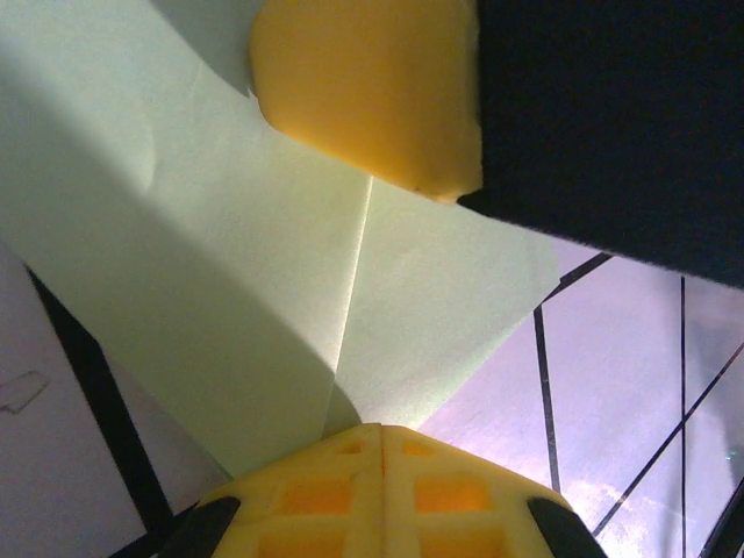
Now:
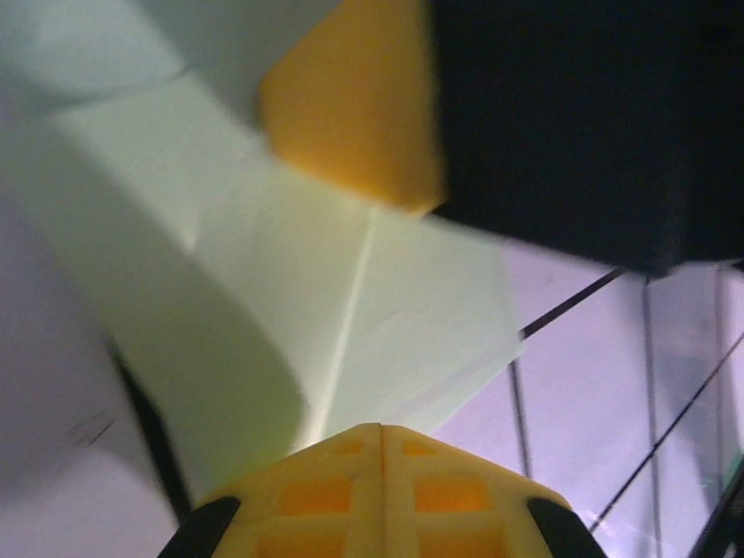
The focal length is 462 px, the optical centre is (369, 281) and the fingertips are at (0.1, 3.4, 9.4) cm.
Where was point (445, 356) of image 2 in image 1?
[461, 314]
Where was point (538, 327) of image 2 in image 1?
[565, 286]
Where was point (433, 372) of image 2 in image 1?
[447, 332]
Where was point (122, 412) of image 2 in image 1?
[60, 371]
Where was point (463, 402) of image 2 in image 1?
[479, 366]
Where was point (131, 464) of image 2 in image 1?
[78, 438]
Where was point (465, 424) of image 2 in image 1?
[484, 390]
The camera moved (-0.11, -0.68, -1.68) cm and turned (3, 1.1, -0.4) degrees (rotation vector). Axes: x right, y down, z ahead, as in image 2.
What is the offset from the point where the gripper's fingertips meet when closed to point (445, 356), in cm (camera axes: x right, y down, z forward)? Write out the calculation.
Match in image 1: (461, 314)
Lens distortion: small
With the camera's turn undone = (461, 314) rotated by (-3, -1.1, 0.4) degrees = (452, 339)
Disparity in y = 339 - 356 = -17 px
Pixels from centre = 339 - 281 = 58 px
Depth = (focal length * move down - pixels from centre * move ahead) / disparity = (462 * (-0.68) - 58 * (-1.68)) / (-17) = (-314.16 - (-97.44)) / (-17) = -216.72 / (-17) = 12.7 cm
Right of the camera = (x - centre x) * depth / focal length = (445 - 369) * 12.7 / 462 = 2.1 cm
Down from the camera = (y - centre y) * depth / focal length = (356 - 281) * 12.7 / 462 = 2.1 cm
Offset = (right, down, depth) - fingertips = (2.1, 2.1, 12.7) - (0.1, 3.4, 9.4) = (2.0, -1.3, 3.3) cm
Between the fingers? no
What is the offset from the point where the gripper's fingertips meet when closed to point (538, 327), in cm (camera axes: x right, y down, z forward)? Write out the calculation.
Match in image 1: (565, 286)
Lens distortion: small
With the camera's turn undone = (565, 286) rotated by (-3, -1.1, 0.4) degrees = (555, 311)
Disparity in x = 555 - 538 = 17 px
Pixels from centre = 555 - 369 = 186 px
Depth = (focal length * move right - pixels from centre * move ahead) / disparity = (462 * (-0.11) - 186 * (-1.68)) / 17 = (-50.82 - (-312.48)) / 17 = 261.66 / 17 = 15.4 cm
Right of the camera = (x - centre x) * depth / focal length = (538 - 369) * 15.4 / 462 = 5.6 cm
Down from the camera = (y - centre y) * depth / focal length = (327 - 281) * 15.4 / 462 = 1.5 cm
Offset = (right, down, depth) - fingertips = (5.6, 1.5, 15.4) - (0.1, 3.4, 9.4) = (5.5, -1.9, 6.0) cm
Between the fingers? no
